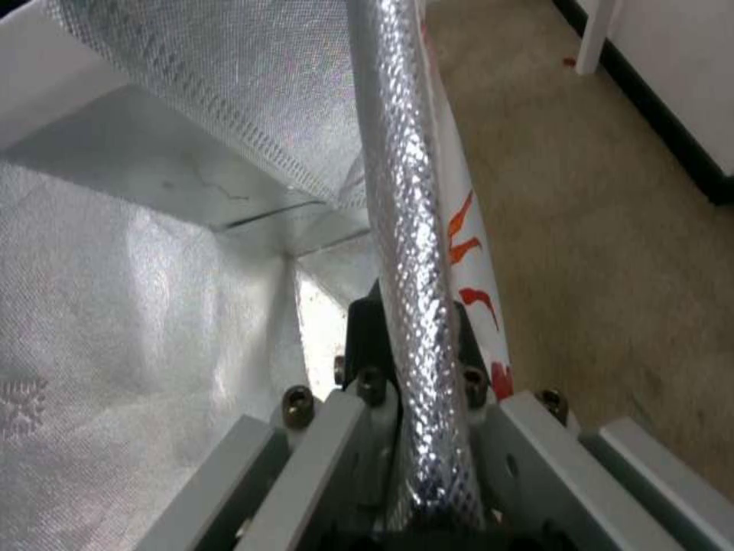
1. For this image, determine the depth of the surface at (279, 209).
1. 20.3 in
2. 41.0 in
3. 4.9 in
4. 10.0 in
4
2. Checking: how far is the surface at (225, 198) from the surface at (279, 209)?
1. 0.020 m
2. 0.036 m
2
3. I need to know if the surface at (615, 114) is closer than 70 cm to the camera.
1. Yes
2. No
2
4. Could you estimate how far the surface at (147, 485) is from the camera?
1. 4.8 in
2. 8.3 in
2
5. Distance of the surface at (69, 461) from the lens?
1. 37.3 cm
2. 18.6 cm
2
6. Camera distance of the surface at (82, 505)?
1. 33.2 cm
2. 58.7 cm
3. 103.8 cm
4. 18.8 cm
4
